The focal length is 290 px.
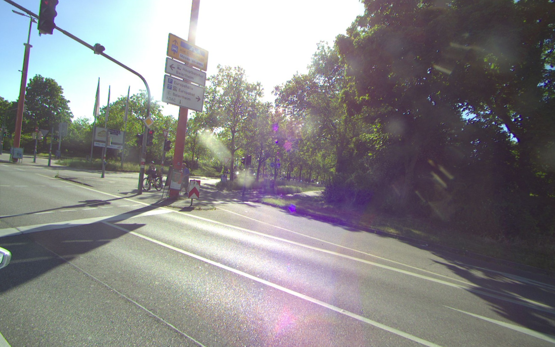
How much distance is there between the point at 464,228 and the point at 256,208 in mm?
9234

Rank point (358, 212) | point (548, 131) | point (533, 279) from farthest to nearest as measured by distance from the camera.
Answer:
point (358, 212)
point (548, 131)
point (533, 279)

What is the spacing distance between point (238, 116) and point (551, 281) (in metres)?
30.2

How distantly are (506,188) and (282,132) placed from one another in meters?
22.2

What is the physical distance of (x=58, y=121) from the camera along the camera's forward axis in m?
53.2

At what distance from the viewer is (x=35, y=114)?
52460 mm

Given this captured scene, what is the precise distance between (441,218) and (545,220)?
336 centimetres

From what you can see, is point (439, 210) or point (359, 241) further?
point (439, 210)

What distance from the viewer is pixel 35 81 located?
5238cm

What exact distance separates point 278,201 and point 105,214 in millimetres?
10740

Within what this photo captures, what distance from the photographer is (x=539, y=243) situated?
1007cm

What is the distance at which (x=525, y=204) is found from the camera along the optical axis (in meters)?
11.8

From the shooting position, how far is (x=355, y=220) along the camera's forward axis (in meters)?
12.8

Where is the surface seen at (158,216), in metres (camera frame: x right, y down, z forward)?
(-3.62, 1.03, 8.62)

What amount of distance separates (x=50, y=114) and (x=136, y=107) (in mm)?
25674

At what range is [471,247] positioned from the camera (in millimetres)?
9680

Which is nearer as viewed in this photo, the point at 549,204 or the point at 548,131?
the point at 548,131

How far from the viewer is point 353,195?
1640 centimetres

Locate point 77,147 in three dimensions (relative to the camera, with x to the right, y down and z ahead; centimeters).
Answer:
(-4273, -699, 6054)

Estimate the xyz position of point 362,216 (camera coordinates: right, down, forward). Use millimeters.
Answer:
(4160, 1691, 14108)

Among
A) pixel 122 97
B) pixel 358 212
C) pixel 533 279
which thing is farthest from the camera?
pixel 122 97

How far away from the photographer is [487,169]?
556 inches
